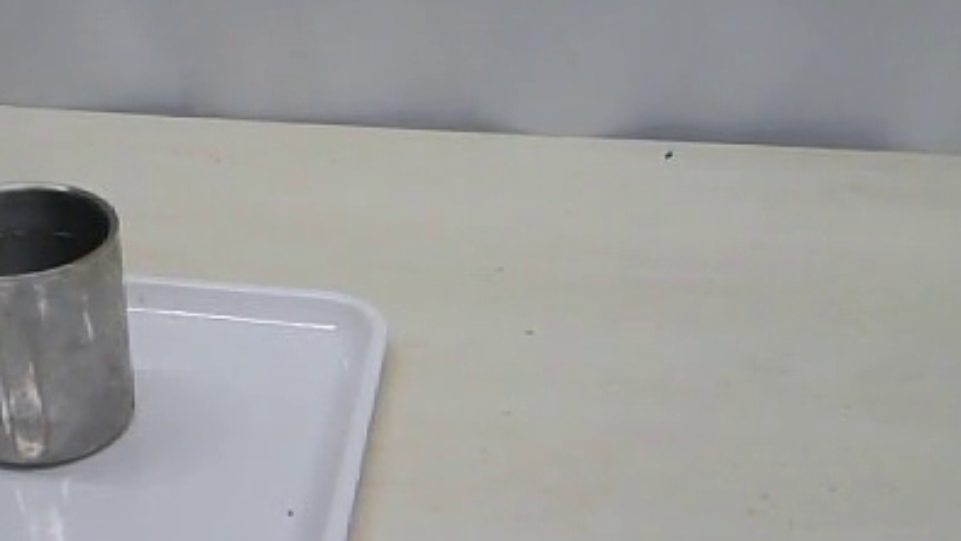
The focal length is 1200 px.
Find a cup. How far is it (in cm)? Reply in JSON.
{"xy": [33, 414], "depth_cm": 42.2}
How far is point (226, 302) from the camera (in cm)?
52.1
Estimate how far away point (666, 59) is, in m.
0.67
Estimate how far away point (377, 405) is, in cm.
46.8
